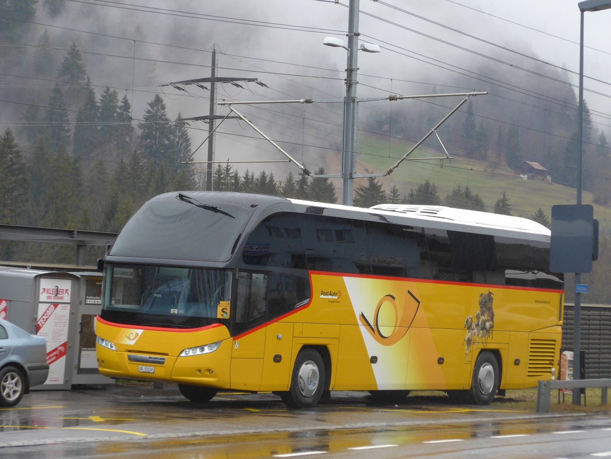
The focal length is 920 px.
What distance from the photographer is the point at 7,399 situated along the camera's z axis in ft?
46.6

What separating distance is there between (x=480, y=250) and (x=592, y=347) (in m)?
14.5

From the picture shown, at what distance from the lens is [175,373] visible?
15.0m

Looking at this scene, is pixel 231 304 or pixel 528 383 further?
pixel 528 383

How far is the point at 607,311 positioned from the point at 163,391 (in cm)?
2011

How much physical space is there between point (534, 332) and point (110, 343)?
10881 mm

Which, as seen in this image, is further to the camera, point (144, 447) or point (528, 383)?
point (528, 383)

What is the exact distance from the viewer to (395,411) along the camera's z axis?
17.5 metres

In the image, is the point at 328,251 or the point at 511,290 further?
the point at 511,290

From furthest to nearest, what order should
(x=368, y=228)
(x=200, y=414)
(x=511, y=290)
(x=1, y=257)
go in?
(x=1, y=257) → (x=511, y=290) → (x=368, y=228) → (x=200, y=414)

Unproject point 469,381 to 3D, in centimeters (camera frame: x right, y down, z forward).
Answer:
(364, 336, 2050)

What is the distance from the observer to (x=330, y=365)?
17.1 m

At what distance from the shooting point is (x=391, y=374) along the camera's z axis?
18438 millimetres

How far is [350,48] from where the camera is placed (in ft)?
82.2

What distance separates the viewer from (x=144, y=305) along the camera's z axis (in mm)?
15500

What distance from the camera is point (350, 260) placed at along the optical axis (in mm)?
17359

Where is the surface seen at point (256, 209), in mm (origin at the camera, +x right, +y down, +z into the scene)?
(-826, -333, 15680)

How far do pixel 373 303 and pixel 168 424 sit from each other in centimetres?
620

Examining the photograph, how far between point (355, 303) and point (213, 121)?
28.6m

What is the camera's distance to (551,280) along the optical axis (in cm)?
2256

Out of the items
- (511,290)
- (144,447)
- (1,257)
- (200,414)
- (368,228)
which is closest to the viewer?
(144,447)

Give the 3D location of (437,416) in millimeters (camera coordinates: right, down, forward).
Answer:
(2431, 3433, 16984)

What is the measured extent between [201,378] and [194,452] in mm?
4985
